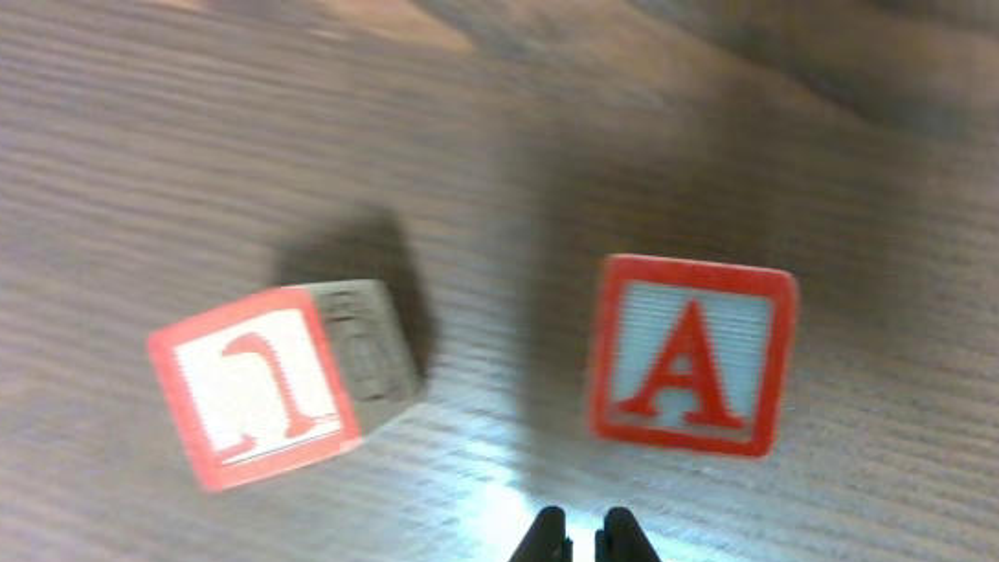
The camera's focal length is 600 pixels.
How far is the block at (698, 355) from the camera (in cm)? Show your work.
True size ~ 3.0 cm
Opposite edges: (594, 343), (787, 366)
Size in the image = sqrt((787 - 594)**2 + (366 - 343)**2) = 194 px
Depth = focal length * true size / size in the image = 600 * 3.0 / 194 = 9.3 cm
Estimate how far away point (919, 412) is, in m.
0.119
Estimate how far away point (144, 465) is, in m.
0.142
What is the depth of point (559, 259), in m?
0.124
